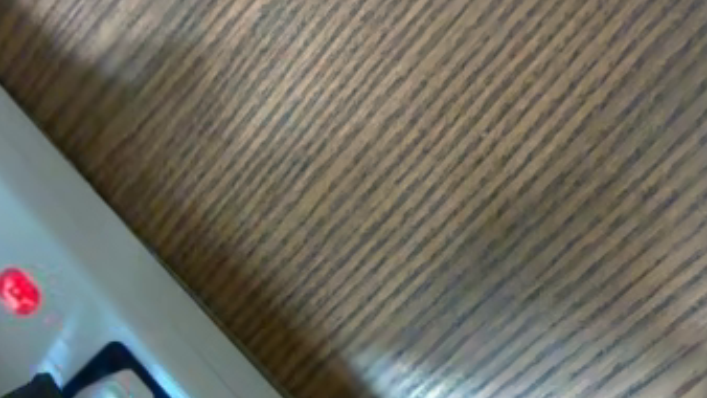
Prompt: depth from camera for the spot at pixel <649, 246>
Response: 9.7 centimetres

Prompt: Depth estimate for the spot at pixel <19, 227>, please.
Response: 10.8 centimetres

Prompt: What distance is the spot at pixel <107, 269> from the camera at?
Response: 11.1 centimetres

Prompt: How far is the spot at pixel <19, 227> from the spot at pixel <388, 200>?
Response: 5.7 centimetres

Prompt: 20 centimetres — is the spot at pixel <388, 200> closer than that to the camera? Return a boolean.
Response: true

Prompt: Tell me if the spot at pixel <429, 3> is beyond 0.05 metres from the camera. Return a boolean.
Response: true

